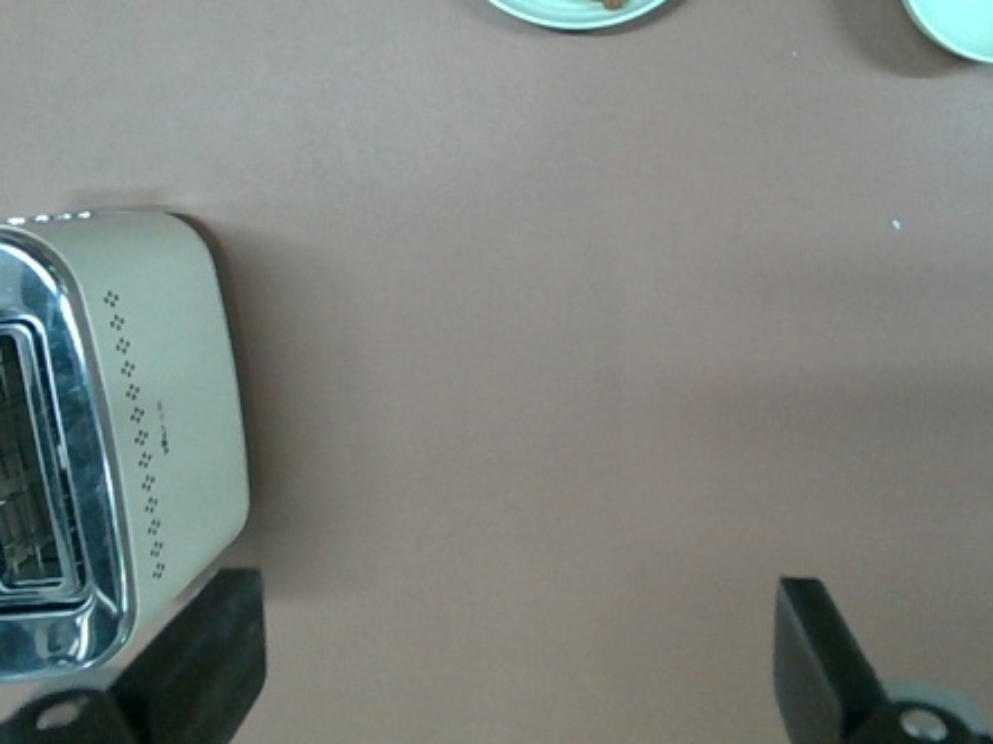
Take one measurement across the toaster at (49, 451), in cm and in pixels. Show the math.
True size ≈ 25.4 cm
Edge pixels: (31, 220), (68, 672)
Size in pixels = √((68 - 31)² + (672 - 220)²) = 454 px
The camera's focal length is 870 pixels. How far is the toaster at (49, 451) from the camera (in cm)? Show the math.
Distance = focal length · true size / size in pixels = 870 · 25.4 / 454 = 48.7 cm
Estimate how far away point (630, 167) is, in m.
0.599
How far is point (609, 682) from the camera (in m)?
0.651
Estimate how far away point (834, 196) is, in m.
0.595
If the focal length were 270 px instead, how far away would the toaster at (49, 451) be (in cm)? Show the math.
Distance = focal length · true size / size in pixels = 270 · 25.4 / 454 = 15.1 cm
